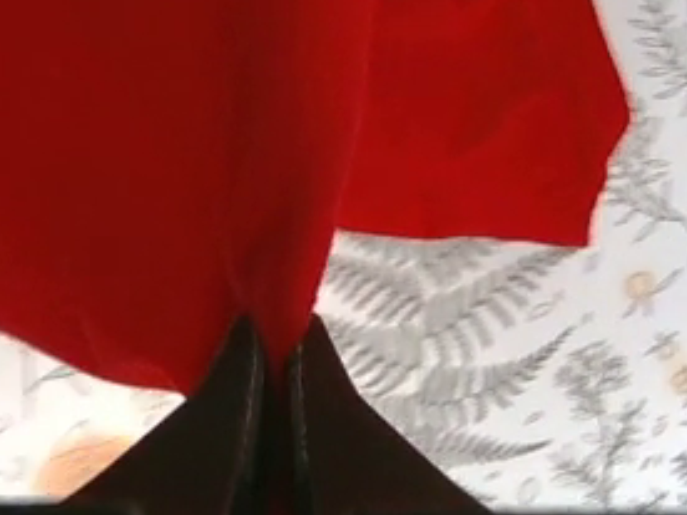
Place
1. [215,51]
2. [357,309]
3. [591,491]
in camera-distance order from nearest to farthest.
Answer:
[215,51]
[357,309]
[591,491]

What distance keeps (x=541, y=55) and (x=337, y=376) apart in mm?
193

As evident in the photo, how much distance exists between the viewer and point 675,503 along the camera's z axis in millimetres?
361

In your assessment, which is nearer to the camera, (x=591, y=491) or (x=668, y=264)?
(x=668, y=264)

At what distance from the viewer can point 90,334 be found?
29.1cm

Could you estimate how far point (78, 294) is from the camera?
282 mm

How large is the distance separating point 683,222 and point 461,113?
0.287ft

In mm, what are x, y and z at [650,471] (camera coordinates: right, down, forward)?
(108, 75, 354)

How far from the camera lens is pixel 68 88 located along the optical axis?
0.847 feet

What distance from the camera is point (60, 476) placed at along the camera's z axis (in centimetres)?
32.1

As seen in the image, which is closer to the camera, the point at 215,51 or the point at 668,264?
the point at 215,51

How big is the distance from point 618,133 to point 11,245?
18.4 centimetres

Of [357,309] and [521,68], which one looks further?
[357,309]

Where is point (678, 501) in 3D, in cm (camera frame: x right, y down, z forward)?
(12.0, 8.7, 36.1)

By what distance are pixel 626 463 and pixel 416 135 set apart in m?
0.148

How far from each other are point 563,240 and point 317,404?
0.221 meters

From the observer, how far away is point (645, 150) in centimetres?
30.8

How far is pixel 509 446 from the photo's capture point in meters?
0.342

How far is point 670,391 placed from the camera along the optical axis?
343mm

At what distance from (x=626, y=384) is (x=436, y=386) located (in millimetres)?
66

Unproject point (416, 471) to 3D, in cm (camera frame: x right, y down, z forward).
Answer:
(0.7, 1.9, 9.0)

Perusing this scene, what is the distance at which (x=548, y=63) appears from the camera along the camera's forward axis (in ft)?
0.940

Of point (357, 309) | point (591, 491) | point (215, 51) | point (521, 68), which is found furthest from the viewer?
point (591, 491)
